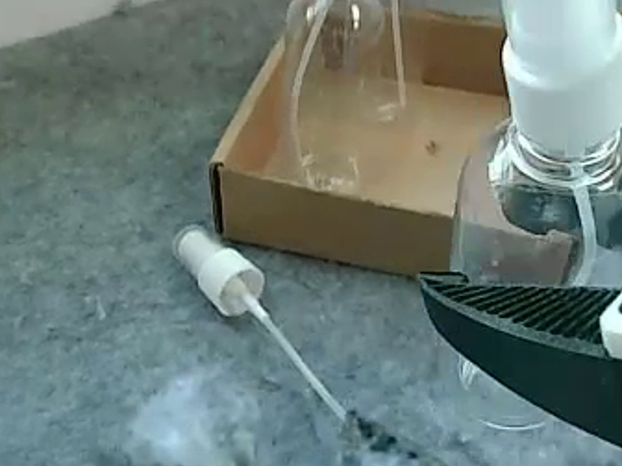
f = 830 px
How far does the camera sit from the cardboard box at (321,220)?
About 0.350 m from the camera.
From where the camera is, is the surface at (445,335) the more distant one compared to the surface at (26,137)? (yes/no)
No
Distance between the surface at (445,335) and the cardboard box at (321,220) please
About 0.165 m apart.
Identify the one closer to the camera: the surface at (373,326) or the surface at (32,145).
That's the surface at (373,326).
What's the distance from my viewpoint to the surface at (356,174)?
That's 0.406 m.
